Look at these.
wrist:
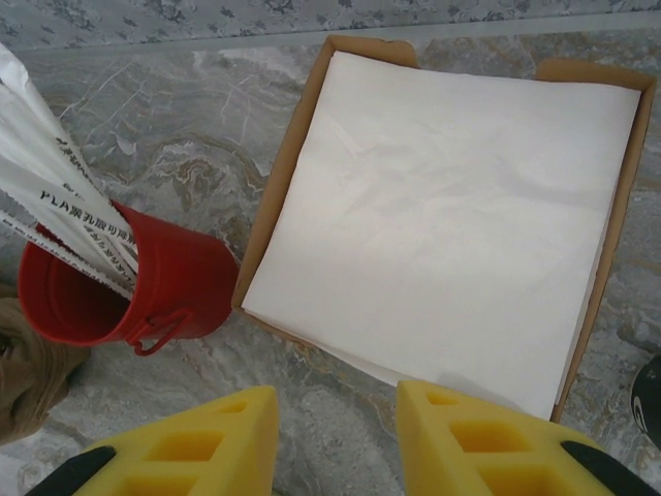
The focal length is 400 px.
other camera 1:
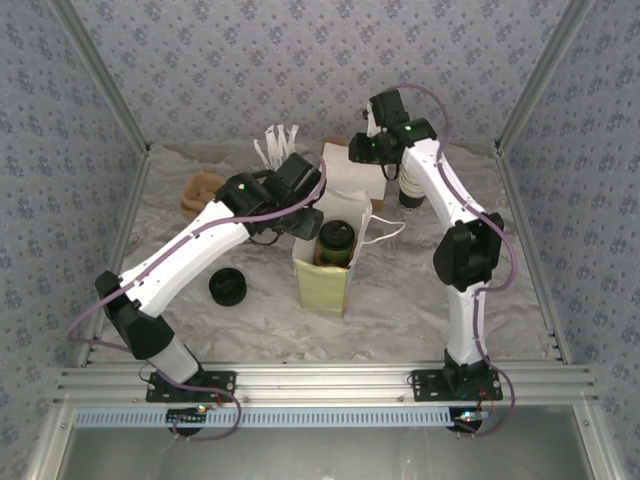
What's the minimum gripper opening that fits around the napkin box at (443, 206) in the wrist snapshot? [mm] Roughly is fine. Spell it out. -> Two hundred sixteen millimetres
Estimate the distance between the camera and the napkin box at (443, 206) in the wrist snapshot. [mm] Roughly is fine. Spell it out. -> Two hundred sixty millimetres
